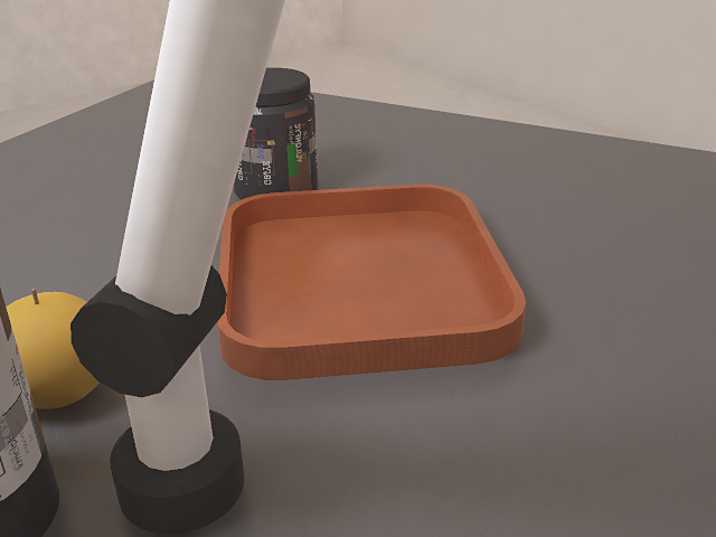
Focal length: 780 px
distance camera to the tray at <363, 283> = 620 mm
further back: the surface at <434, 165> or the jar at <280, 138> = the surface at <434, 165>
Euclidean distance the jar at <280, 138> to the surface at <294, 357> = 267 mm
